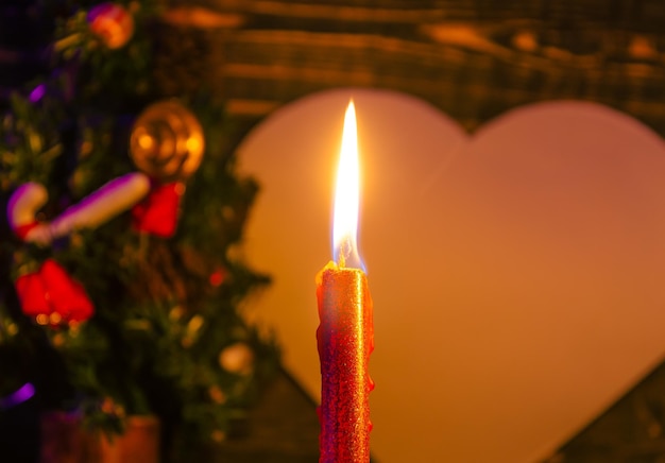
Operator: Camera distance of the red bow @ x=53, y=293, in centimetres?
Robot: approx. 52.0 cm
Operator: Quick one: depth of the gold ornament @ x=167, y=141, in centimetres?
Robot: approx. 53.8 cm
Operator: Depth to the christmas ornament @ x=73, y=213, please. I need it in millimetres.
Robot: approx. 536 mm
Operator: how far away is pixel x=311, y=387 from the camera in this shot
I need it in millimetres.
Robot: approx. 612 mm
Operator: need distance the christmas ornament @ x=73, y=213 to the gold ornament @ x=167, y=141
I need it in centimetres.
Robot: approx. 5.2 cm
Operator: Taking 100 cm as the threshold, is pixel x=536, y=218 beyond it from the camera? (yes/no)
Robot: no
